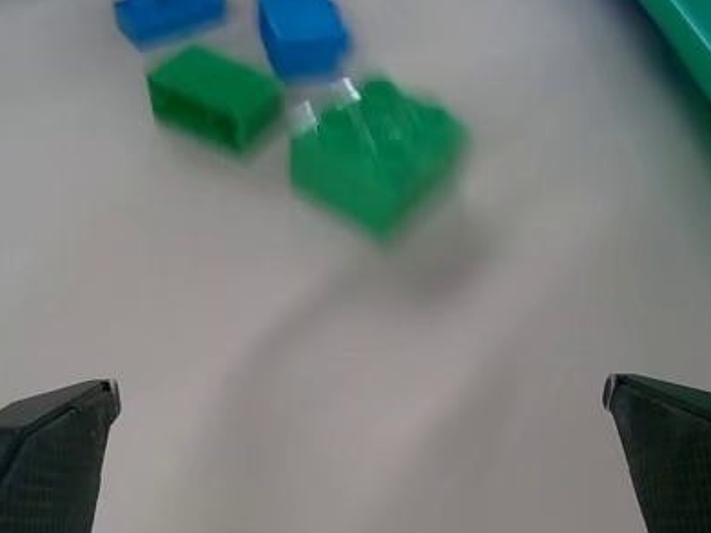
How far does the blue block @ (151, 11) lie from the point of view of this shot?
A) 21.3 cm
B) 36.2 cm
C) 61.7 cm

A

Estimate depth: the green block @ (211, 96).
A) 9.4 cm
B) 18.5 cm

B

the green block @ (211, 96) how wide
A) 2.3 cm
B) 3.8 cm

A

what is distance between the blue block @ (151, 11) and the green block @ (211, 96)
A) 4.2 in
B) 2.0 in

B

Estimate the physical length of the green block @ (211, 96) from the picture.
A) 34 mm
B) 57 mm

A

